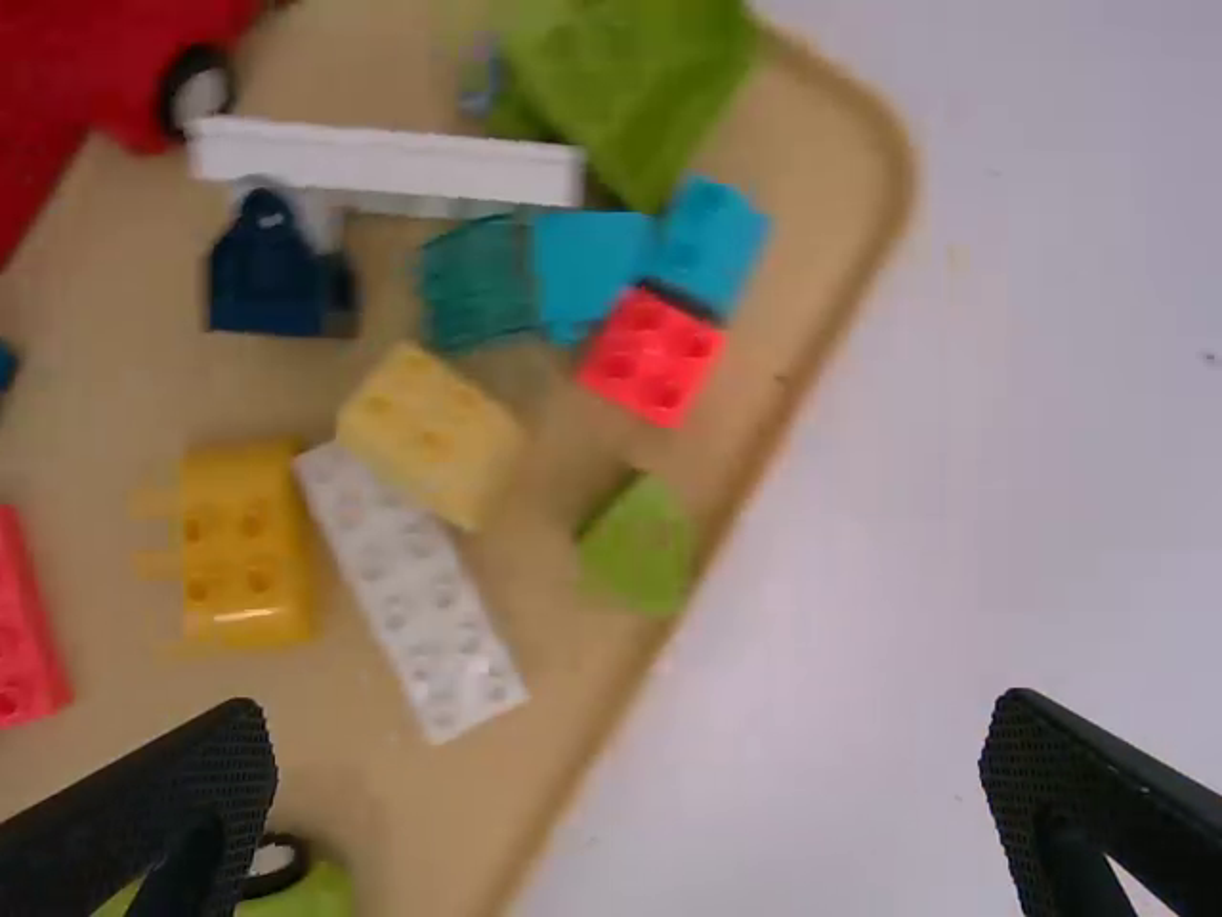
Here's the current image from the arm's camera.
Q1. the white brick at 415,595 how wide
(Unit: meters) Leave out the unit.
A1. 0.034

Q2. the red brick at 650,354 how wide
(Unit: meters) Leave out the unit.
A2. 0.033

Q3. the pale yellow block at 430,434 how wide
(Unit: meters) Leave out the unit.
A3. 0.051

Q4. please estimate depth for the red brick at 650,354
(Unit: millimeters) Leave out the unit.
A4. 213

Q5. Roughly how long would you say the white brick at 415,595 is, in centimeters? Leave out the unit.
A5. 9.7

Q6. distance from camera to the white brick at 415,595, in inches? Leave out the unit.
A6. 8.9

